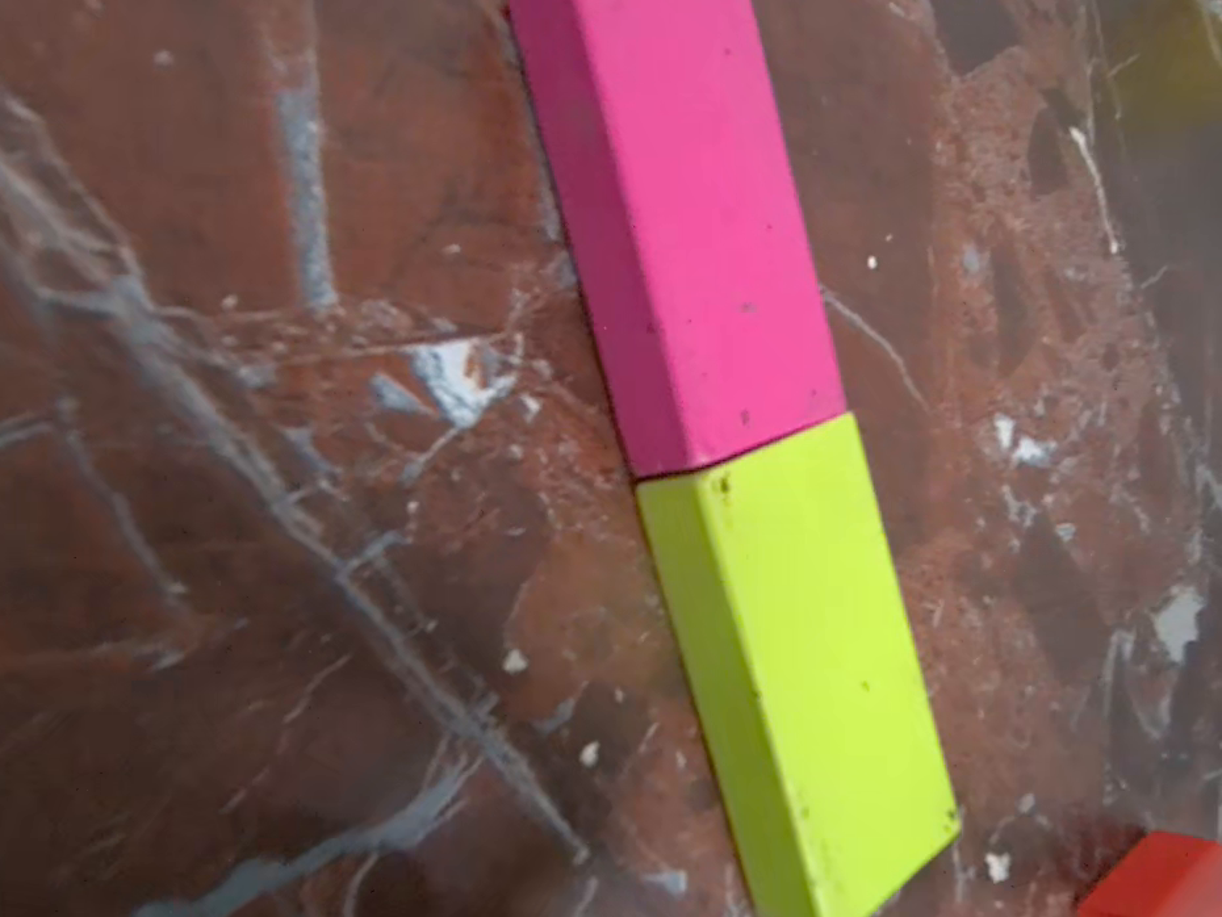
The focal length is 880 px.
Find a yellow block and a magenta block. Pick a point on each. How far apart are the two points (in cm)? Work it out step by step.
Yellow block: pixel (771, 553), depth ~ 11.1 cm
Magenta block: pixel (631, 7), depth ~ 10.5 cm
Difference in the image plane ~ 6.4 cm
Depth difference = 11.1 - 10.5 = 0.6 cm
Total distance = sqrt(difference in the image plane**2 + depth difference**2) = sqrt(6.4**2 + 0.6**2) = 6.4 cm
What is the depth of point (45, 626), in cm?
8.2
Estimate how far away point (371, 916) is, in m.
0.10
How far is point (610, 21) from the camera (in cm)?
10.3
